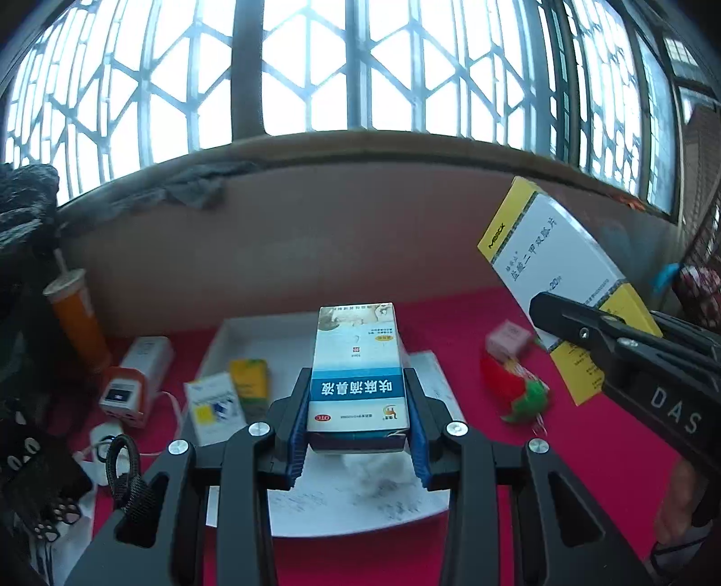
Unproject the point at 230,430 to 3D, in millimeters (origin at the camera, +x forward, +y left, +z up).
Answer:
(211, 114, -113)

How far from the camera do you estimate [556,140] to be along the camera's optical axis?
0.575 m

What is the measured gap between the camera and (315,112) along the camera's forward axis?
0.497 metres

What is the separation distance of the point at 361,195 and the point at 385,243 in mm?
90

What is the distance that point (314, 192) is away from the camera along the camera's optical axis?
0.382 meters

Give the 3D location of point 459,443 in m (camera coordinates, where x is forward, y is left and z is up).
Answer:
(0.069, -0.029, -0.040)

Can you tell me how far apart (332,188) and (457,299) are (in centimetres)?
31.1

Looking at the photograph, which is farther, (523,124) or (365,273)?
(523,124)

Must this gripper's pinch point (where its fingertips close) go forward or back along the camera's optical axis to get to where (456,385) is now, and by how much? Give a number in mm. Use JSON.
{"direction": "forward", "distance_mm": 197}

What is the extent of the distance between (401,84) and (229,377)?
2.284 ft

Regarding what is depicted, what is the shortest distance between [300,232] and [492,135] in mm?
642

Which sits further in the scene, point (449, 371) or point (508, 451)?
point (449, 371)

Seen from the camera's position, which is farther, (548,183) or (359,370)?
(548,183)

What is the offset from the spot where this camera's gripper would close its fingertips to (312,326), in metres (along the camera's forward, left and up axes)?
(0.284, 0.069, 0.000)

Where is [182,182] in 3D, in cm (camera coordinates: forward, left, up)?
(32.0, 25.8, 17.7)

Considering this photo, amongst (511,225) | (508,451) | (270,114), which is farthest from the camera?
(270,114)

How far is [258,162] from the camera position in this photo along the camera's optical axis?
0.360 meters

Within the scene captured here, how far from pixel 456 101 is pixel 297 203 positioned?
21.47 inches

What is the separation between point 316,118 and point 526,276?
569 millimetres

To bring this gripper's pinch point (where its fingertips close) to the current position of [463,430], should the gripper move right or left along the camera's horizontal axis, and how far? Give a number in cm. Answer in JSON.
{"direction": "right", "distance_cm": 3.2}

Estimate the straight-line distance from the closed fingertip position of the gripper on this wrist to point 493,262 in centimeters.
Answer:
10.0

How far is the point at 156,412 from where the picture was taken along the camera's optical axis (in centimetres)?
27.1

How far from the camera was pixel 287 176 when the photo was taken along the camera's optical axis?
0.361m

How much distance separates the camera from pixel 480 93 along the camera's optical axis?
552 millimetres

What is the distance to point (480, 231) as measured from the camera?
480mm

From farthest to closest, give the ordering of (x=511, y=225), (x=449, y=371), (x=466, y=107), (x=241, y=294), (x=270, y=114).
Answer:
(x=466, y=107), (x=270, y=114), (x=241, y=294), (x=449, y=371), (x=511, y=225)

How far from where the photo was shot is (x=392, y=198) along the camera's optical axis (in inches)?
16.32
